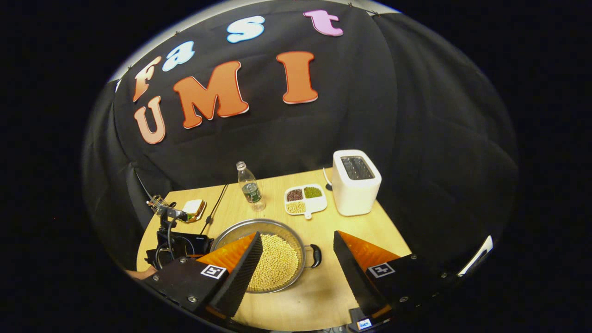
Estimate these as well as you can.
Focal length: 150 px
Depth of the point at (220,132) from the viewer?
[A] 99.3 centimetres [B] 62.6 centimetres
B
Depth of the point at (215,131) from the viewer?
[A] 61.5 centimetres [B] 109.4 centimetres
A
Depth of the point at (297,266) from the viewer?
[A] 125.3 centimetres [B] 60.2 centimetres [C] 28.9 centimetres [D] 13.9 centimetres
C
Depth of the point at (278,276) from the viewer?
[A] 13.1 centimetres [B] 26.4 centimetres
B
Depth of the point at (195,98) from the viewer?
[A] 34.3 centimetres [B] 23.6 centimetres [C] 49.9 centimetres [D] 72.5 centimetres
C
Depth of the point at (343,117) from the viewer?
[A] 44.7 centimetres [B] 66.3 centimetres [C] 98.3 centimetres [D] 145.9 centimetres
B
